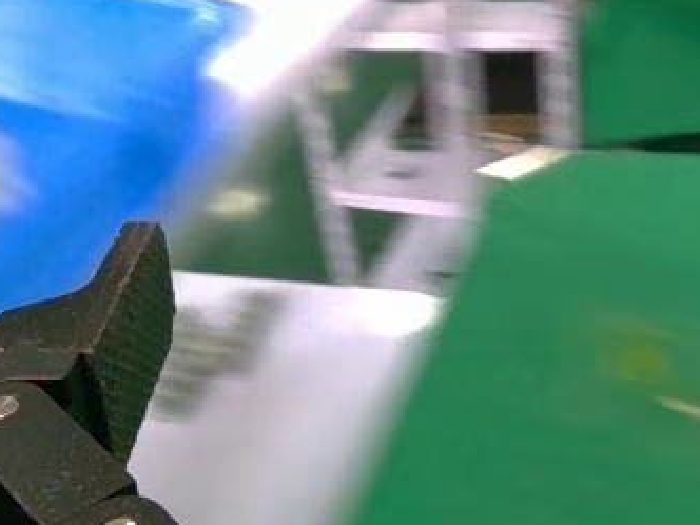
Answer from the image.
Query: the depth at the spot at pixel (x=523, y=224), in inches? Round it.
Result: 30
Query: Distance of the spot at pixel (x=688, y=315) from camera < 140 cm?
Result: yes
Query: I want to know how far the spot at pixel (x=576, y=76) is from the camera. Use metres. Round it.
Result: 1.44
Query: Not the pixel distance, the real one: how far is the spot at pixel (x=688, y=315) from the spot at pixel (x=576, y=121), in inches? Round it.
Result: 35
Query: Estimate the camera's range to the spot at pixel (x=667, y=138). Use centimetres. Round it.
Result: 147
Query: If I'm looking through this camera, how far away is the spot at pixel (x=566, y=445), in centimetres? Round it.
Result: 58
